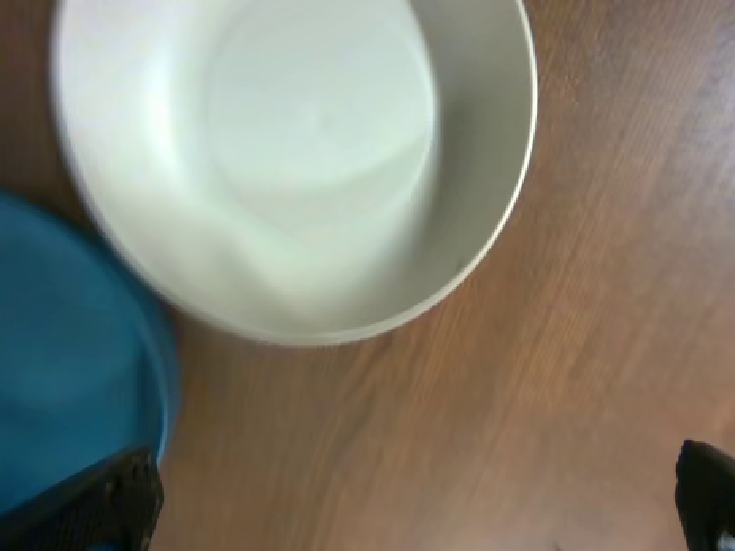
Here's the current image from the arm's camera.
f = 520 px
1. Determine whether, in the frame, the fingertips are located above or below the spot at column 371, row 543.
In the frame, the fingertips are above the spot at column 371, row 543.
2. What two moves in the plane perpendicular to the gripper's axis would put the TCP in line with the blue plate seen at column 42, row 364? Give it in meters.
Shift 0.228 meters to the left and 0.106 meters down.
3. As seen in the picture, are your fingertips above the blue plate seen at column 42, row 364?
No.
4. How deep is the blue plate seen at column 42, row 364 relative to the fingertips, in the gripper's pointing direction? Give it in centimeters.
I'd say 19.5 centimeters.
